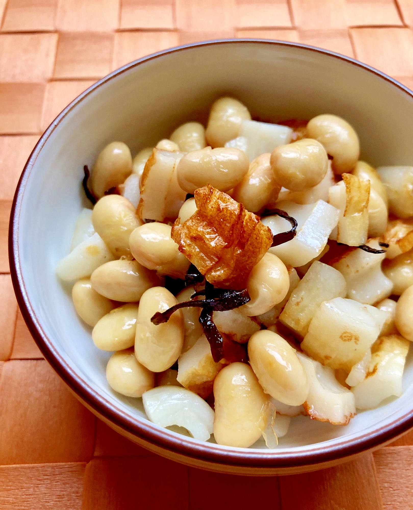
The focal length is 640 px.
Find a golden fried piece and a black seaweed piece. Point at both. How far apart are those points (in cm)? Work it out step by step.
Golden fried piece: pixel (222, 238), depth: about 13.9 cm
Black seaweed piece: pixel (210, 303), depth: about 13.8 cm
Gap in the image plane: about 1.4 cm
Depth gap = 13.9 - 13.8 = 0.1 cm
Total distance = sqrt(gap in the image plane^2 + depth gap^2) = sqrt(1.4^2 + 0.1^2) = 1.4 cm
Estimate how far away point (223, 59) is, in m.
0.18
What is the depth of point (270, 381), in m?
0.13
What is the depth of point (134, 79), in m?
0.17
